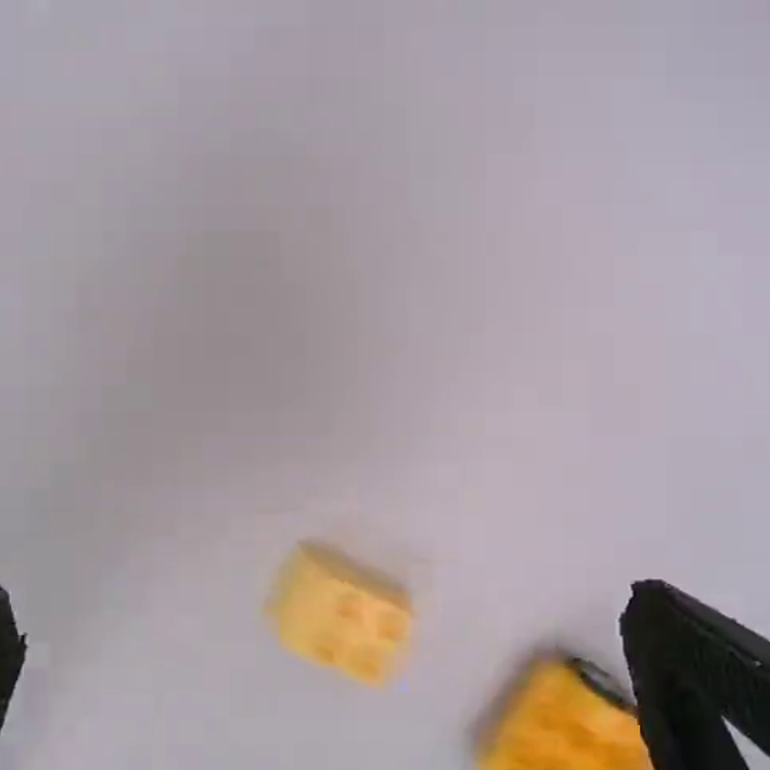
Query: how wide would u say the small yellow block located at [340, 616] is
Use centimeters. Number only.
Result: 3.9
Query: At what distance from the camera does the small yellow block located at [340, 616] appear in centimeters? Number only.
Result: 22.5
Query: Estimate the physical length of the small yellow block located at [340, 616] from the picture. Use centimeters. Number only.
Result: 5.4
